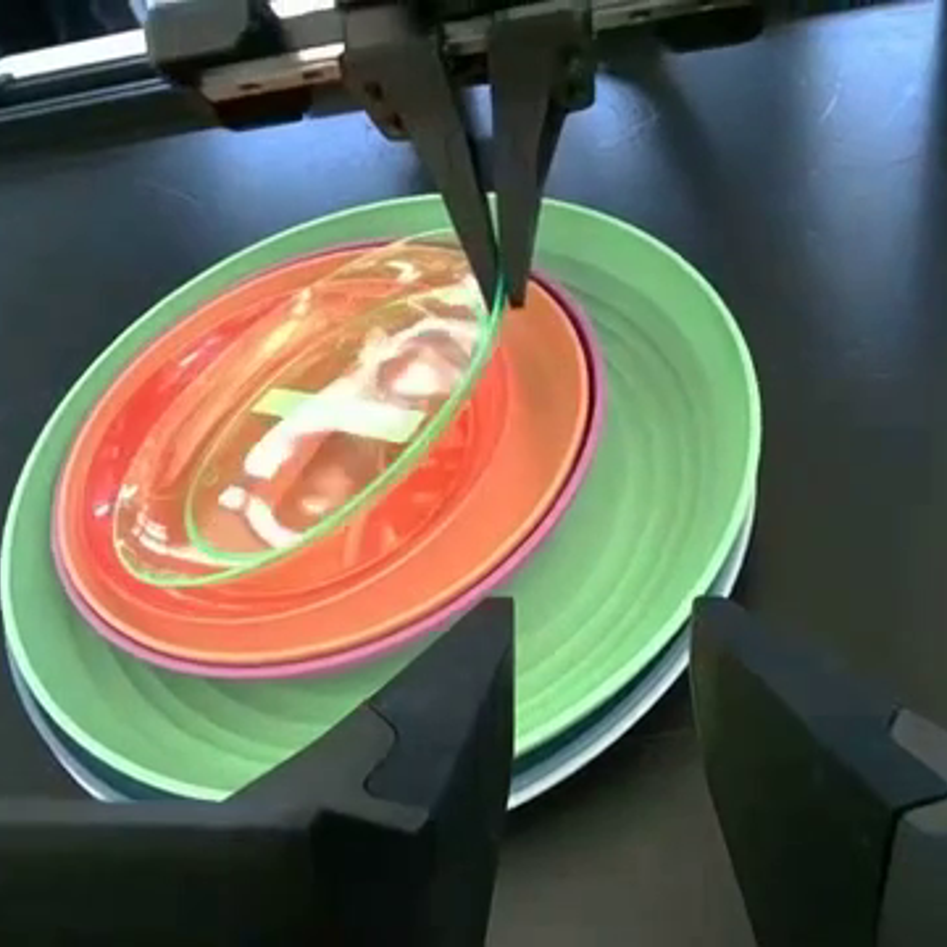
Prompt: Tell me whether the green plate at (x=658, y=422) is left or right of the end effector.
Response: Right

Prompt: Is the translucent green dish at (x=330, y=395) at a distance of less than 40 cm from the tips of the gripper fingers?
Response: Yes

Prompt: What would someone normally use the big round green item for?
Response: It is a plate, normally used for serving or eating food.

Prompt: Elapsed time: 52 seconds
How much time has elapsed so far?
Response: So far, 52 seconds have elapsed.

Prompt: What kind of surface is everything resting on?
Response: Everything is resting on a dark, smooth, slightly shiny surface.

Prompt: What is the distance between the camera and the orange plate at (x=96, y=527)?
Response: Roughly 28.6 cm

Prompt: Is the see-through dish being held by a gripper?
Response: Yes, it is.

